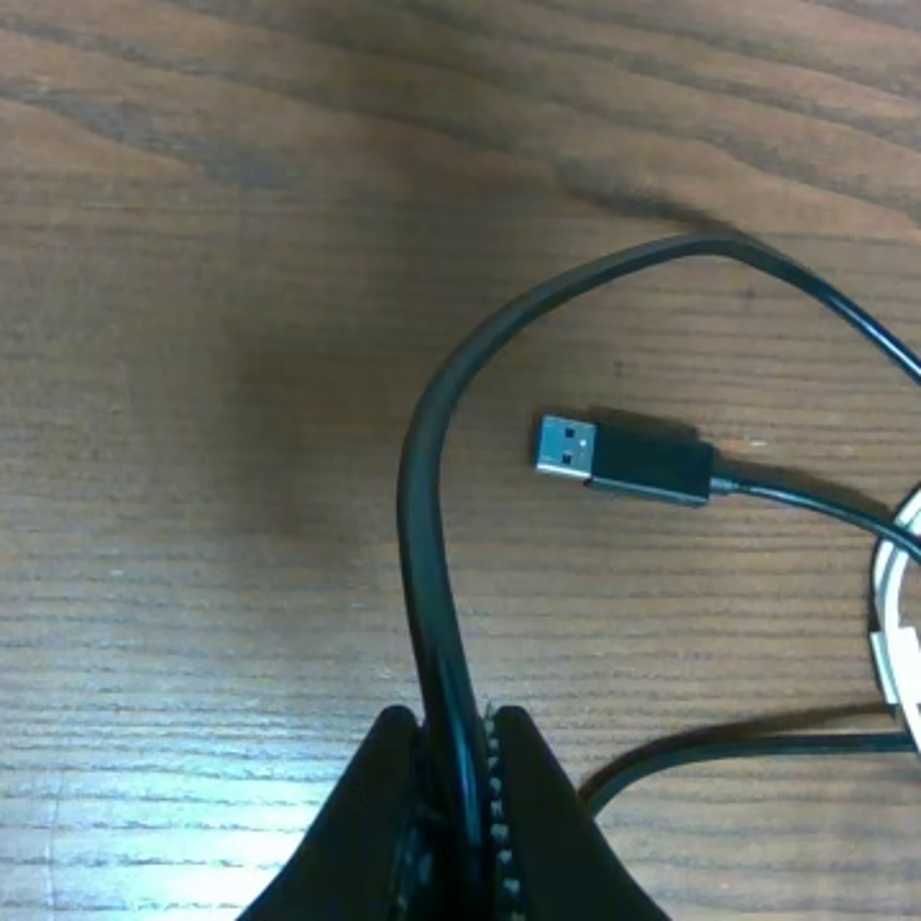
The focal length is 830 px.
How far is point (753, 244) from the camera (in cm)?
19.8
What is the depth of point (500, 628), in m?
0.182
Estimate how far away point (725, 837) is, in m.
0.188
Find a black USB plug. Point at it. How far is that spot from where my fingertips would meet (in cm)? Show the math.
Where the fingertips would meet: pixel (447, 755), depth ~ 9.5 cm
Black USB plug: pixel (622, 459), depth ~ 18.5 cm
Forward = object depth - fingertip depth = 18.5 - 9.5 = 9.0 cm
Right of the fingertips ~ 3.8 cm
Down from the fingertips ~ -3.4 cm
Total distance = sqrt(forward**2 + right**2 + down**2) = sqrt(9.0**2 + 3.8**2 + (-3.4)**2) = 10.3 cm
